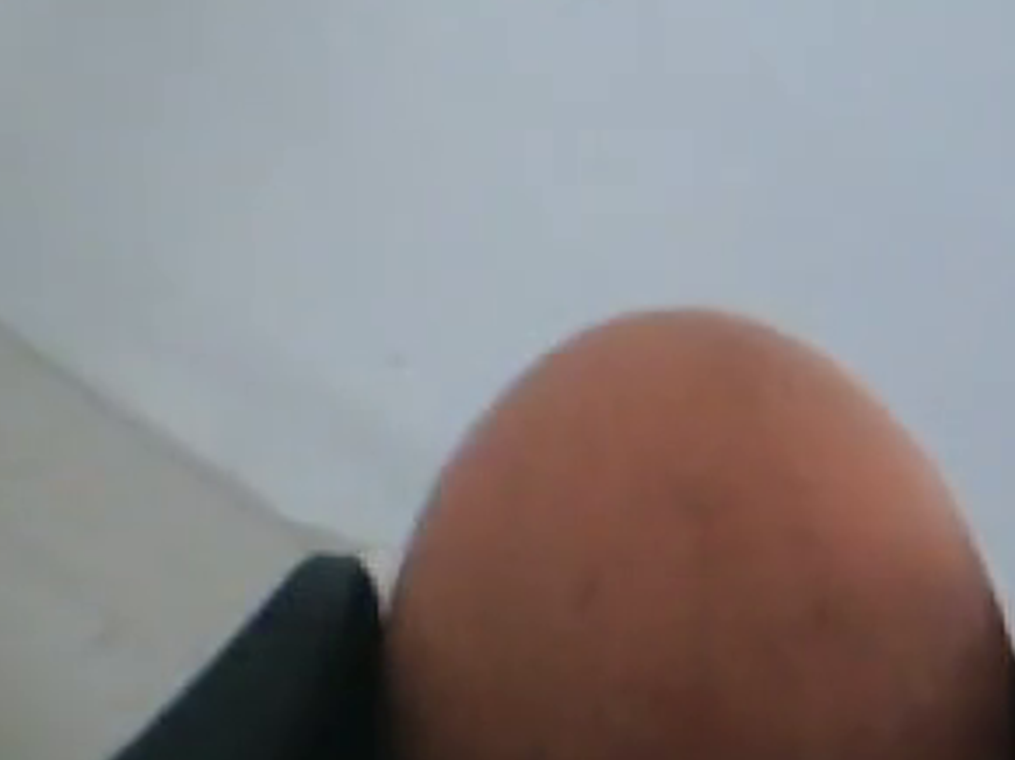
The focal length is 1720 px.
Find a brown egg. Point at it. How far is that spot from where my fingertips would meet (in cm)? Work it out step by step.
Where the fingertips would meet: pixel (707, 681), depth: about 12.0 cm
Brown egg: pixel (701, 709), depth: about 9.7 cm
Ahead = object depth - fingertip depth = 9.7 - 12.0 = -2.3 cm
Right of the fingertips: about 0.0 cm
Down from the fingertips: about -0.5 cm
Total distance = sqrt(ahead^2 + right^2 + down^2) = sqrt((-2.3)^2 + 0.0^2 + (-0.5)^2) = 2.4 cm
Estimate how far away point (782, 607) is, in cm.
10.0
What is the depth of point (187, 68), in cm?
41.8
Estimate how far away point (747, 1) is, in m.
0.374
